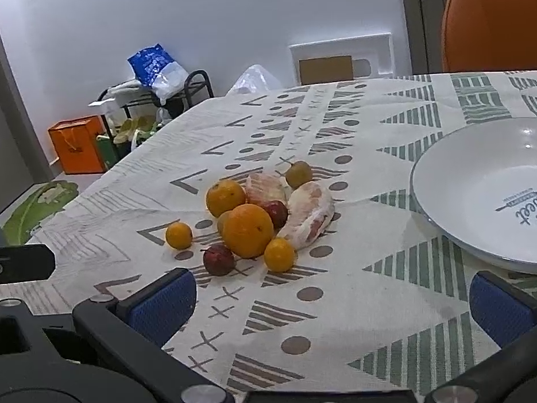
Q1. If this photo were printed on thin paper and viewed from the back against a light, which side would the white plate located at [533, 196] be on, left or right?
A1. left

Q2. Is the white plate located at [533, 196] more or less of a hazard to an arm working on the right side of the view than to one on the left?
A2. more

